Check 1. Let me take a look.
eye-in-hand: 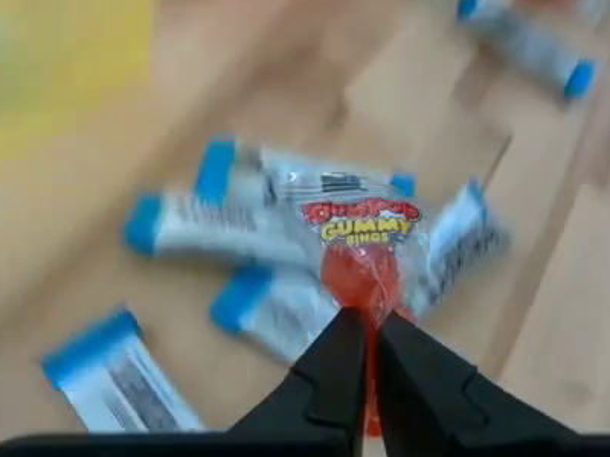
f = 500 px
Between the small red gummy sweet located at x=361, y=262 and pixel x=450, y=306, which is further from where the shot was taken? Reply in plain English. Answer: That would be pixel x=450, y=306.
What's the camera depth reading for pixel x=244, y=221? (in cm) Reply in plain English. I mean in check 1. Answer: That's 19.9 centimeters.
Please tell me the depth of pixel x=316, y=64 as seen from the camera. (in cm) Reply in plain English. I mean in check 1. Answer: 26.2 centimeters.
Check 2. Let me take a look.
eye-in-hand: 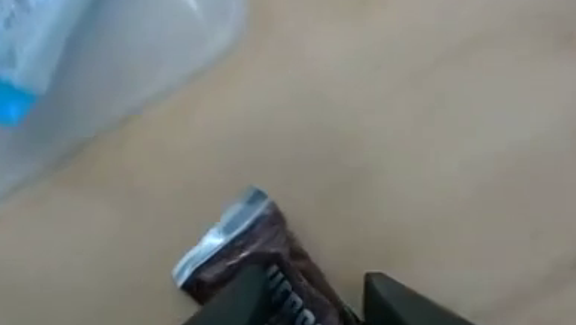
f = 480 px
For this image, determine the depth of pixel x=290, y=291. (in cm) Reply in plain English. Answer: I'd say 9.8 centimeters.
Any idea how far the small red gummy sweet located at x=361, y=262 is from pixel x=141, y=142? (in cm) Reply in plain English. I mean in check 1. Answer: Estimated: 14.8 centimeters.
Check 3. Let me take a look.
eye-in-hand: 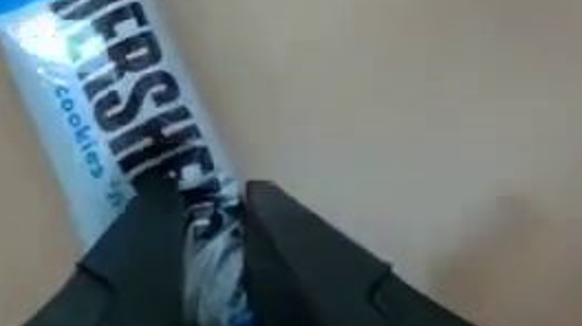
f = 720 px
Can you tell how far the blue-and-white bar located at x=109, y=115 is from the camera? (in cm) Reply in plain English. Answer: 10.5 centimeters or so.
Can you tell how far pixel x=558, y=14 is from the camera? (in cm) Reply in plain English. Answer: 13.9 centimeters.
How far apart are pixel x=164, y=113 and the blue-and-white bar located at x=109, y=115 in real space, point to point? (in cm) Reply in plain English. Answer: Best guess: 0.8 centimeters.
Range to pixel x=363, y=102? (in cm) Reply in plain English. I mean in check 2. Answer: It's 11.4 centimeters away.
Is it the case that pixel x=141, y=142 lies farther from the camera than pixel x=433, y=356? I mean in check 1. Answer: Yes
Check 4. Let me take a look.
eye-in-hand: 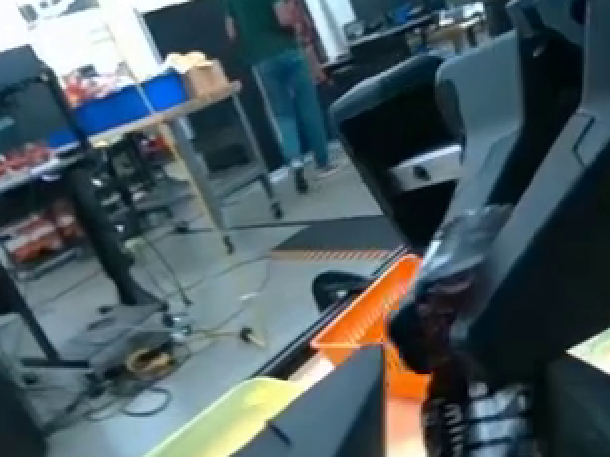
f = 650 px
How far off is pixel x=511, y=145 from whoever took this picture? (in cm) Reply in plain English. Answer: Maybe 12.9 centimeters.
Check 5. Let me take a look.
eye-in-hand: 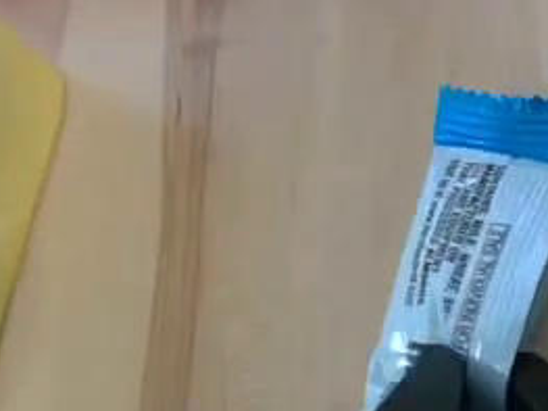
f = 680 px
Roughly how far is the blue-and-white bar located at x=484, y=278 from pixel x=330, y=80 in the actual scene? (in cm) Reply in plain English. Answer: Around 4.8 centimeters.
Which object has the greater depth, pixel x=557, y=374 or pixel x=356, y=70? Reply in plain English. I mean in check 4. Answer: Pixel x=356, y=70, by depth.
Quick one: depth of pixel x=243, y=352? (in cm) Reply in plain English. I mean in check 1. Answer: I'd estimate 18.6 centimeters.
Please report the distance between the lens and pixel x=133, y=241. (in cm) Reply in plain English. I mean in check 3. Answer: Its depth is about 8.2 centimeters.
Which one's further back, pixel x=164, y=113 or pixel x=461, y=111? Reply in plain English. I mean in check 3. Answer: Pixel x=461, y=111 is farther.
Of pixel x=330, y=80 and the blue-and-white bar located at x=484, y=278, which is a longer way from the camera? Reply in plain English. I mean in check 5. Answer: Pixel x=330, y=80 is the farther one.
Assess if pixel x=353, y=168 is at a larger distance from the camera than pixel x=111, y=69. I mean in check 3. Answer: Yes
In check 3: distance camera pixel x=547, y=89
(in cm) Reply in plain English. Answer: Depth: 13.8 centimeters.
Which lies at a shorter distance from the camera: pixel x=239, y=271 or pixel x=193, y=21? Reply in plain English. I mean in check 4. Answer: It looks like pixel x=239, y=271 is nearer.
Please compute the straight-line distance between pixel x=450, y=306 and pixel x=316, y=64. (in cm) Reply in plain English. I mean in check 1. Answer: Best guess: 14.2 centimeters.
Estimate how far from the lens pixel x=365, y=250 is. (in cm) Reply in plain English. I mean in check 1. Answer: The depth is 11.0 centimeters.
